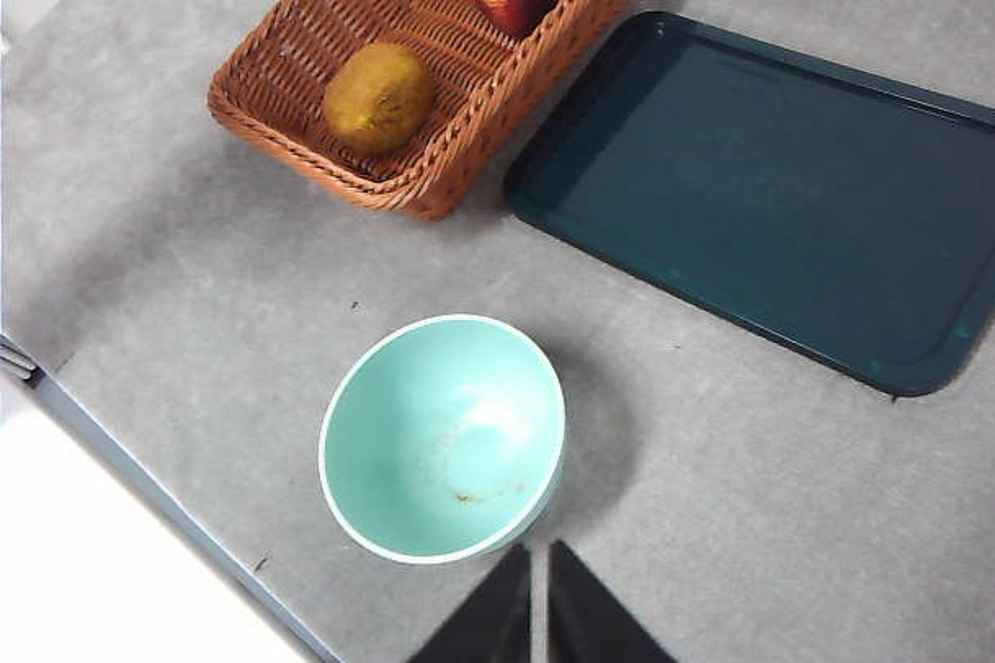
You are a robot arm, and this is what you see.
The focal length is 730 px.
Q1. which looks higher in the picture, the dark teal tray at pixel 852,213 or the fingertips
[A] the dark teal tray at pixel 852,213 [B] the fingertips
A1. A

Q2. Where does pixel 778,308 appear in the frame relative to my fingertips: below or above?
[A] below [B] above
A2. B

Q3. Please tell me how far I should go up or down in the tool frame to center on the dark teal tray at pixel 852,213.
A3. 0.8 in up

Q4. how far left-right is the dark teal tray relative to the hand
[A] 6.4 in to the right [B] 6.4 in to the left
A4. A

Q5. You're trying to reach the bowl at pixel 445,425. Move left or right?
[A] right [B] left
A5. B

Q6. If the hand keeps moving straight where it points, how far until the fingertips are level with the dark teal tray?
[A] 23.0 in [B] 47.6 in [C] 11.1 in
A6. C

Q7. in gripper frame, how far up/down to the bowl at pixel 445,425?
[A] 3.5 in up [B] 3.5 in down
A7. B

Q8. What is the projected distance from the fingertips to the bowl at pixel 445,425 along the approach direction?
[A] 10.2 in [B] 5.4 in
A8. A

